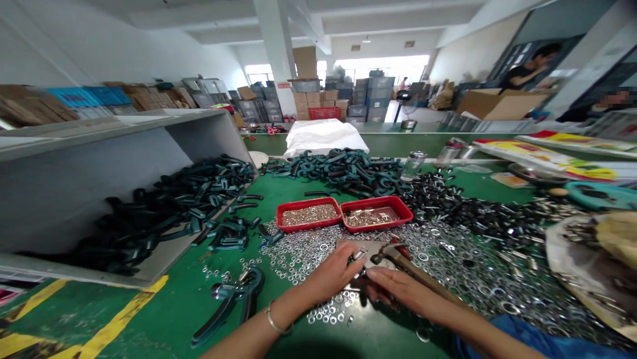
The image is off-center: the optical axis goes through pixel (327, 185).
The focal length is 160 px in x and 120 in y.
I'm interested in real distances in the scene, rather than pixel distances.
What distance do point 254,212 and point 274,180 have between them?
26.5 cm

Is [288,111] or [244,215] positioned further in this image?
[288,111]

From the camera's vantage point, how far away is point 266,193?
0.703 meters

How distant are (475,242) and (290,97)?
462.7 cm

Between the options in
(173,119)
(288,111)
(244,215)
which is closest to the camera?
(173,119)

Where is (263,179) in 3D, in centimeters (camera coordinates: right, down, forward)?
(-32.9, -4.3, 79.5)

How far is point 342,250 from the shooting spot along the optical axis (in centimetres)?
29.9

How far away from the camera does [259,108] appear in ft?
14.300

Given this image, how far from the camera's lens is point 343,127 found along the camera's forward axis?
0.925 meters

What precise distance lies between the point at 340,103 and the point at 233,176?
14.623 feet

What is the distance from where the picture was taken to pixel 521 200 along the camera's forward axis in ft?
1.992

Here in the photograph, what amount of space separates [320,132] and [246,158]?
0.444m

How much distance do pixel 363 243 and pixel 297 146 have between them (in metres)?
0.648

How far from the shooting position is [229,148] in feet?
2.219

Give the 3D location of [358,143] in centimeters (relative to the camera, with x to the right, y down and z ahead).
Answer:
(17.2, -31.8, 88.3)

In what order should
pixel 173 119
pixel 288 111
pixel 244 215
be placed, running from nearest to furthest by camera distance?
pixel 173 119
pixel 244 215
pixel 288 111

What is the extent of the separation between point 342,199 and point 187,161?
2.192 ft

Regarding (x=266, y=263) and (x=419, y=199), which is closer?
(x=266, y=263)

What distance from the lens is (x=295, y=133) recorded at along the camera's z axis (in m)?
0.916

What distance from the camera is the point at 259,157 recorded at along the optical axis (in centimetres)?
103.3

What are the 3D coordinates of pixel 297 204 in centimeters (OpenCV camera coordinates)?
(-10.8, 8.9, 54.5)

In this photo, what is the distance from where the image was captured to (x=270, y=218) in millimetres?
563
